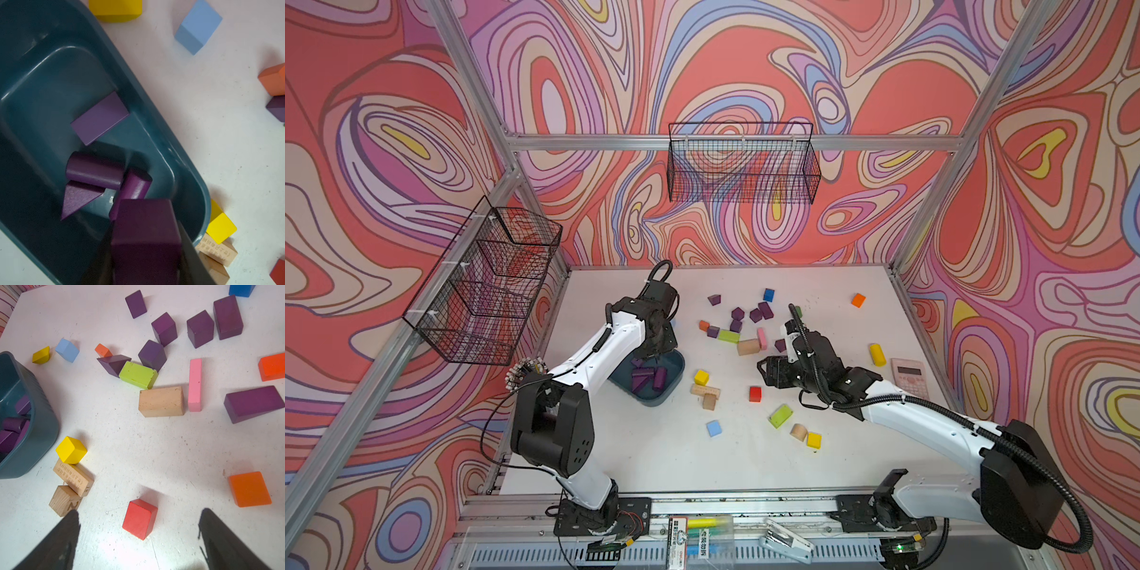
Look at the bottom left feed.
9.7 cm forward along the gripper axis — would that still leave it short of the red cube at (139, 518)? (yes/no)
No.

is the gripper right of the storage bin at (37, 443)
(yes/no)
Yes.

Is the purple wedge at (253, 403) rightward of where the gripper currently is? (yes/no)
Yes.

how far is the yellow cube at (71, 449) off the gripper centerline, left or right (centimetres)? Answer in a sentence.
I need to move sideways to line up with the yellow cube at (71, 449), and the move is 10.8 cm left.

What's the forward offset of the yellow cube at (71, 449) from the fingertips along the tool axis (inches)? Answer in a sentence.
The gripper's remaining advance to be level with the yellow cube at (71, 449) is 5.9 in.

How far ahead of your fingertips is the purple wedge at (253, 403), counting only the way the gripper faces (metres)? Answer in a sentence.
For the fingertips to be even with the purple wedge at (253, 403), the arm must advance 0.120 m.

